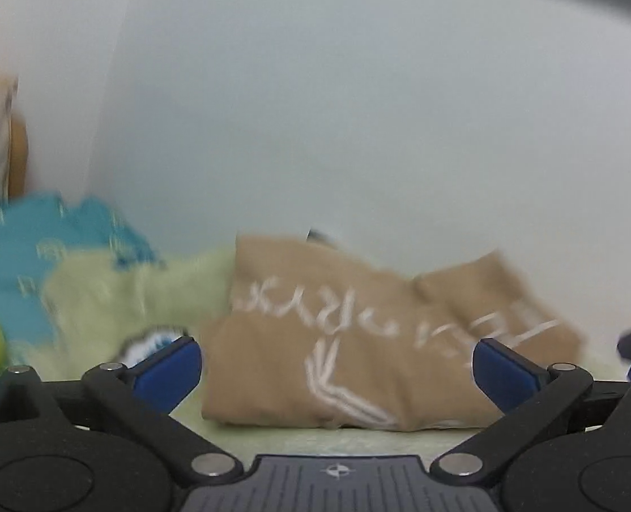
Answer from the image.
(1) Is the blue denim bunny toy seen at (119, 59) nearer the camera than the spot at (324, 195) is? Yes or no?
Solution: not in frame
